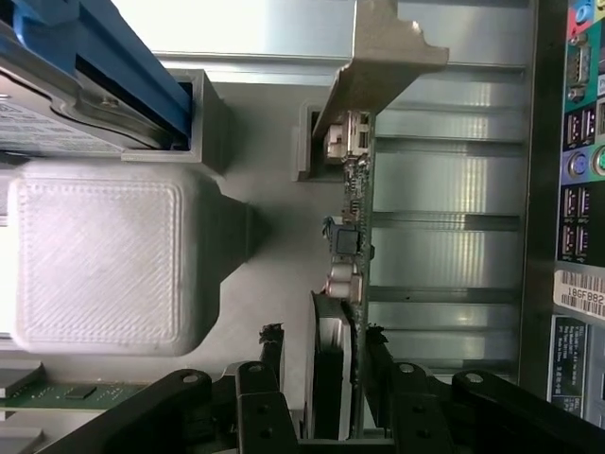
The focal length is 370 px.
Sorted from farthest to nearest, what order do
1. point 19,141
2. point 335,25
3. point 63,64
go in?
point 335,25 > point 19,141 > point 63,64

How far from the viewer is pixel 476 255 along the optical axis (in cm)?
19.9

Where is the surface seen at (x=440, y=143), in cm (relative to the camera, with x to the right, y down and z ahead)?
(7.4, -4.7, 19.6)

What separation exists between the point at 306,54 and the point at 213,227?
0.528 ft

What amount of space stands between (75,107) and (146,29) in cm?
12.3

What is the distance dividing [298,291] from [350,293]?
0.252ft

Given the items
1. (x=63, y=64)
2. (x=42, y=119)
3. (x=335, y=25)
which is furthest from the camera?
(x=335, y=25)

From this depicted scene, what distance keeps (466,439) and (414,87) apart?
0.541 ft

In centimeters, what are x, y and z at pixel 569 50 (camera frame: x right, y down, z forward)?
(12.9, -8.7, 17.7)

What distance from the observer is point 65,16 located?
6.9 cm

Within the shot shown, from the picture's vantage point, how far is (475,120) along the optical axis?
19.5 centimetres

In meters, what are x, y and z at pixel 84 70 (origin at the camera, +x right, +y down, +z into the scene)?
(-0.049, -0.036, 0.082)

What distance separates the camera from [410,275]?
20.0 cm

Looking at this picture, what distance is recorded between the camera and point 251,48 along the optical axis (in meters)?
0.194

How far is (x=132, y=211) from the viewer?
0.051 meters

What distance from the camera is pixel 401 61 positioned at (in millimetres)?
72

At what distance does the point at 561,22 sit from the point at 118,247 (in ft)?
0.733

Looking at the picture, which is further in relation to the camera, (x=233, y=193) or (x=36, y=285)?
(x=233, y=193)

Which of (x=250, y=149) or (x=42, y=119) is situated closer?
(x=42, y=119)

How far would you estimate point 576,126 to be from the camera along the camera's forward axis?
6.81 inches

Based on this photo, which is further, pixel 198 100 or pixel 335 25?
pixel 335 25

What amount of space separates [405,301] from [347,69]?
150 mm

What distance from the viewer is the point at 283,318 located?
0.195 m
